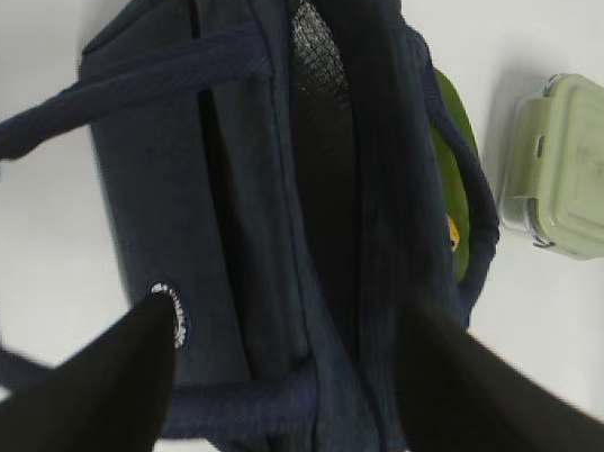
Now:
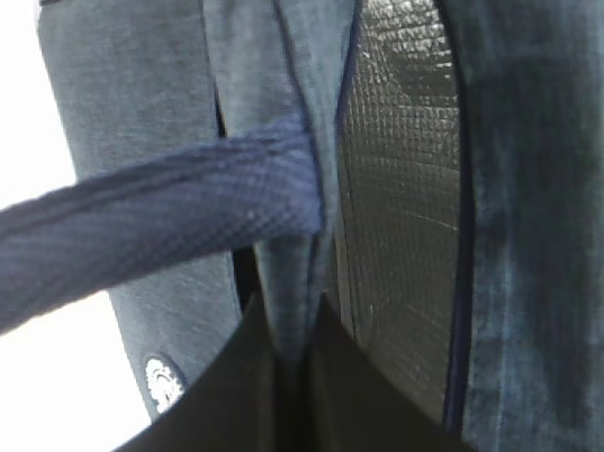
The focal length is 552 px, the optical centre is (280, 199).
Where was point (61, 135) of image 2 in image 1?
[87, 138]
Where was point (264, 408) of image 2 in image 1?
on the gripper
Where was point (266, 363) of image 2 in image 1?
on the gripper
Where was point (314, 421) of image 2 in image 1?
on the gripper
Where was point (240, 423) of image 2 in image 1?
on the gripper
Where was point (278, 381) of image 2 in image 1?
on the gripper
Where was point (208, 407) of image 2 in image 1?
on the gripper
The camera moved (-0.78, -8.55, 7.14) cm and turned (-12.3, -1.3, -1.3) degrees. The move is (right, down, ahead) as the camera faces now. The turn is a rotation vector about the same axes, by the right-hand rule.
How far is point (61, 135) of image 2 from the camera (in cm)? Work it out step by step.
Same point in image 1: (87, 138)
Lens distortion: small
Without the rotation = (87, 138) rotated by (12.3, 1.3, 1.3) degrees = (95, 10)
Shift in y = 10 - 135 = -125 px
Pixels from centre = 10 - 199 = -189 px
Depth = (focal length × move down - pixels from centre × move ahead) / shift = (552 × (-8.55) - (-189) × 7.14) / (-125) = (-4719.6 - (-1349.46)) / (-125) = -3370.14 / (-125) = 27.0 cm
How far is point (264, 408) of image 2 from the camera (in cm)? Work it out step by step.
Same point in image 1: it moves with the camera, so can't triangulate
Estimated depth ≈ 7.5 cm
